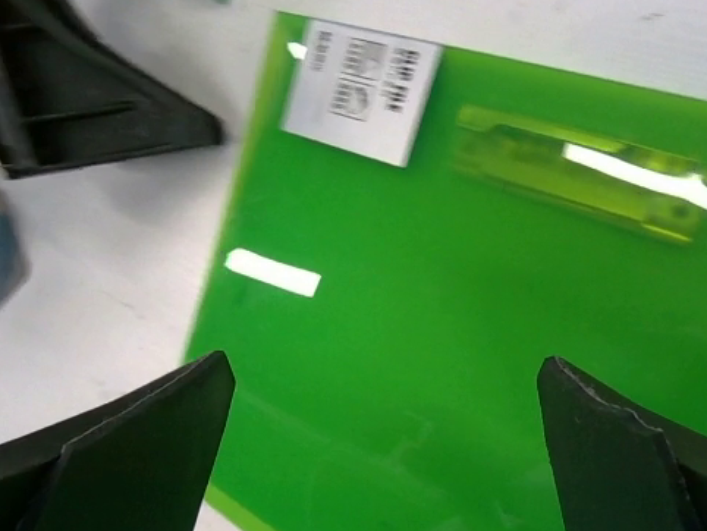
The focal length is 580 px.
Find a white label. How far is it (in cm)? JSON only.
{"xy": [360, 91], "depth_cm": 26.2}
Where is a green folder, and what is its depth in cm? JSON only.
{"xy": [676, 245], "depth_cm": 20.8}
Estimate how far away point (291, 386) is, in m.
0.28
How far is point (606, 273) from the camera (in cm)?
21.8
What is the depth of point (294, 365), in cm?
28.0
